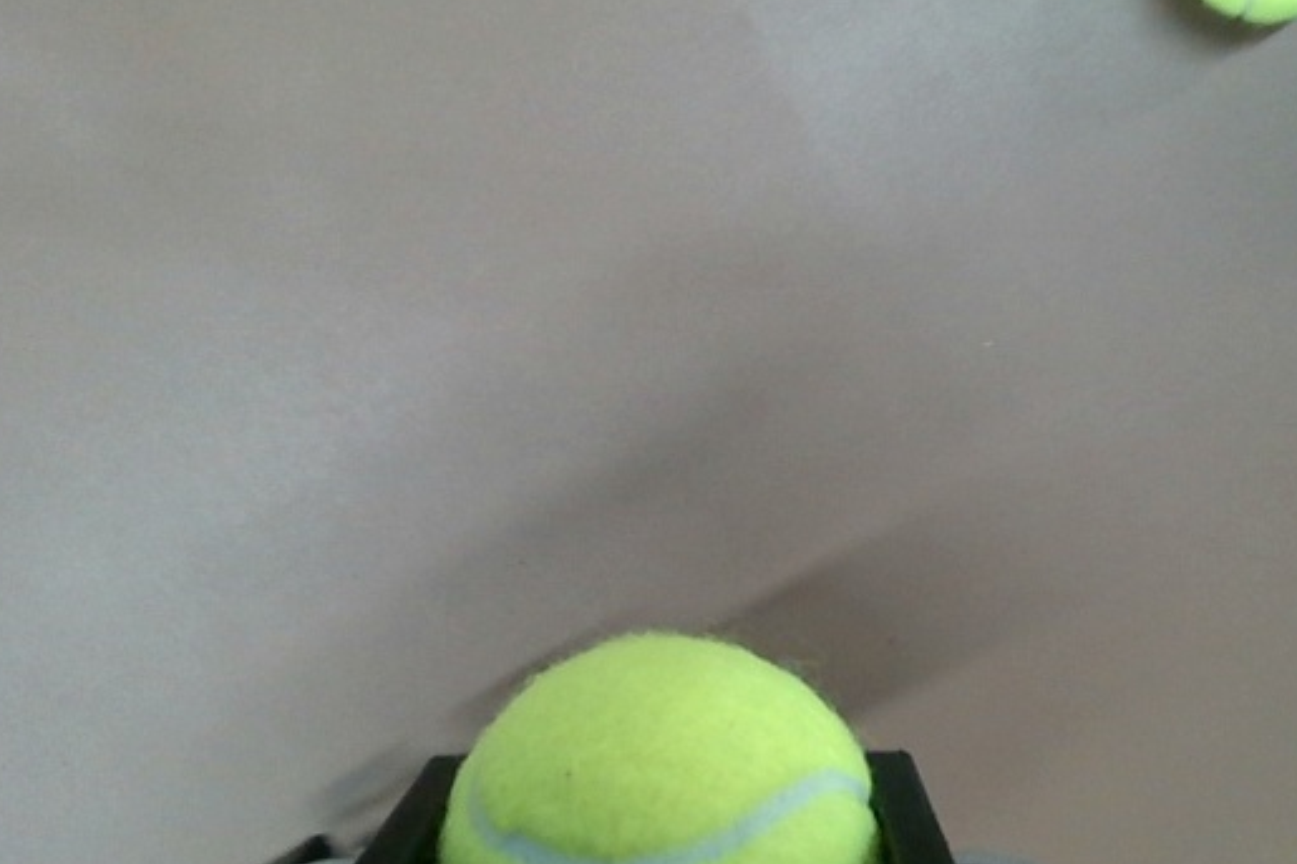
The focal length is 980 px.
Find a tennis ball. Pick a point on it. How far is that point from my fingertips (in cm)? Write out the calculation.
Where the fingertips would meet: at (669, 792), depth ≈ 16.4 cm
Tennis ball: at (658, 855), depth ≈ 12.6 cm
Forward = object depth - fingertip depth = 12.6 - 16.4 = -3.8 cm
Right of the fingertips ≈ 0.1 cm
Down from the fingertips ≈ -0.5 cm
Straight-line distance = sqrt(forward^2 + right^2 + down^2) = sqrt((-3.8)^2 + 0.1^2 + (-0.5)^2) = 3.8 cm
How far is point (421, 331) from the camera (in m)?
0.45
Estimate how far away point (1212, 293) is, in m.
0.42
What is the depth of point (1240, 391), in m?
0.43
